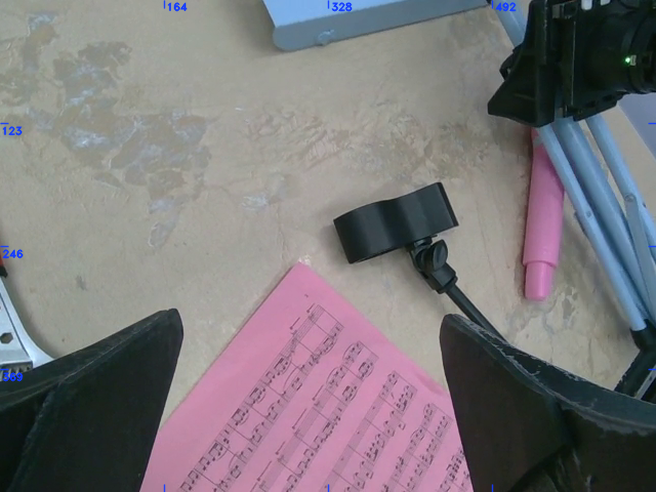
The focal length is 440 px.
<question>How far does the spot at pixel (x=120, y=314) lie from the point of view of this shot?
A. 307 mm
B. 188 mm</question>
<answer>A</answer>
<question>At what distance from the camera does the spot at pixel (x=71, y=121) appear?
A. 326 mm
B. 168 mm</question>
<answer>A</answer>
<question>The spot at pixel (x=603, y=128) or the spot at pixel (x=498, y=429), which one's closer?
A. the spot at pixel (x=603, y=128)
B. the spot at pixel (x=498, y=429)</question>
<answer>B</answer>
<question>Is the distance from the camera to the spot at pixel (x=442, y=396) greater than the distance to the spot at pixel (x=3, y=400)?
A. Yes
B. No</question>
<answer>A</answer>
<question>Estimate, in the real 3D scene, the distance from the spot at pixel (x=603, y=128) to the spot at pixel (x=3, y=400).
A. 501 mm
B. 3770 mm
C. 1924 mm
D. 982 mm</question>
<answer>A</answer>
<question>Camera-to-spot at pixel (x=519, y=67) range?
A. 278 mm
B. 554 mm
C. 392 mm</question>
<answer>C</answer>
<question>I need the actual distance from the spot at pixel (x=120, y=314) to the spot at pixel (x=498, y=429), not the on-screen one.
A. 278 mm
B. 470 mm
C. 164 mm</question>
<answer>A</answer>
